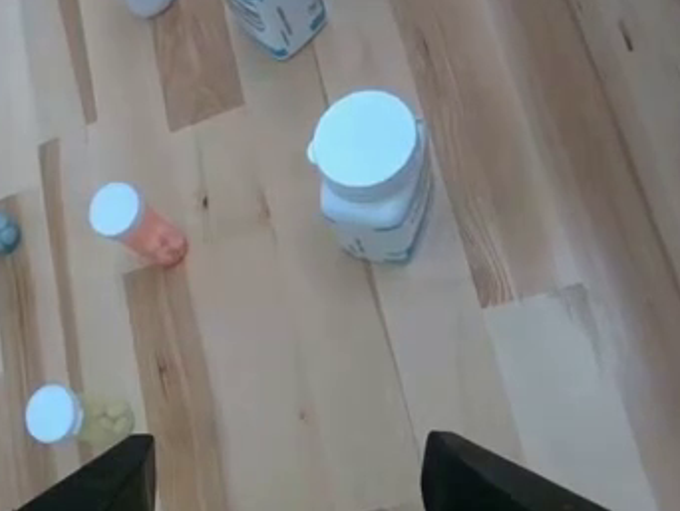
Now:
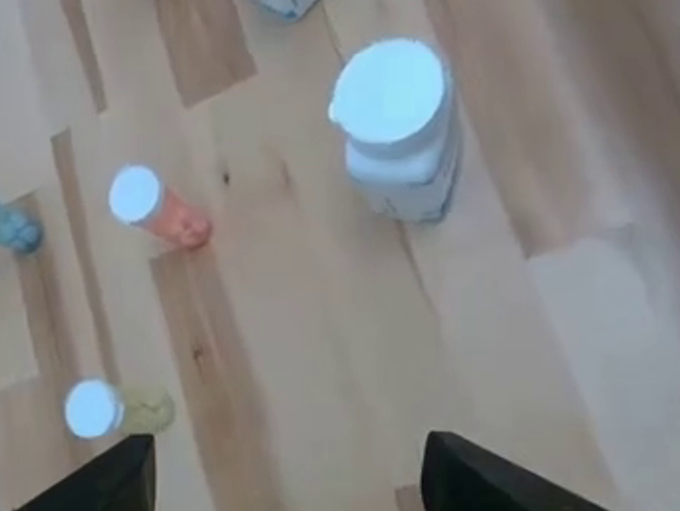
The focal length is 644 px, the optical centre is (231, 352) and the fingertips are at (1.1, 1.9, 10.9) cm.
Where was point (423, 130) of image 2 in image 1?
[393, 178]
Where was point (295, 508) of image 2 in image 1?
out of view
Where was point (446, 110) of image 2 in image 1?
[417, 161]
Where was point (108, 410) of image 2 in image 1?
[68, 416]
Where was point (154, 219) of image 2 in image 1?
[132, 234]
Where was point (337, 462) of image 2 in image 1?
[286, 486]
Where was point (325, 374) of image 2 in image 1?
[283, 400]
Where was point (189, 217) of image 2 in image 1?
[167, 235]
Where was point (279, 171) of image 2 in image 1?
[257, 201]
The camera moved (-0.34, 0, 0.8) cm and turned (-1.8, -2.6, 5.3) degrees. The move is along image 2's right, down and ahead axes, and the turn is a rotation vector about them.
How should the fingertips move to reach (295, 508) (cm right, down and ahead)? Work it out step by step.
Same point in image 1: out of view, so can't triangulate
Estimated depth ≈ 31.3 cm
Right of the camera = (x - centre x) * depth / focal length = (295 - 231) * 31.3 / 644 = 3.1 cm
Down from the camera = (y - centre y) * depth / focal length = (508 - 352) * 31.3 / 644 = 7.6 cm
Offset = (right, down, depth) - fingertips = (3.1, 7.6, 31.3) - (1.1, 1.9, 10.9) = (2.0, 5.7, 20.4) cm
Would closing now pinch that exact spot? no
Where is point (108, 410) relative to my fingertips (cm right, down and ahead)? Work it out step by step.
Same point in image 1: (68, 416)
Lens distortion: small
Corrected for the turn = (68, 416) rotated by (1.8, 2.6, -5.3) degrees = (105, 408)
Shift in x = 105 - 108 = -3 px, too small to triangulate
Estimated depth ≈ 28.8 cm
Right of the camera = (x - centre x) * depth / focal length = (108 - 231) * 28.8 / 644 = -5.5 cm
Down from the camera = (y - centre y) * depth / focal length = (410 - 352) * 28.8 / 644 = 2.6 cm
Offset = (right, down, depth) - fingertips = (-5.5, 2.6, 28.8) - (1.1, 1.9, 10.9) = (-6.6, 0.7, 17.9) cm
Would closing now pinch that exact spot? no
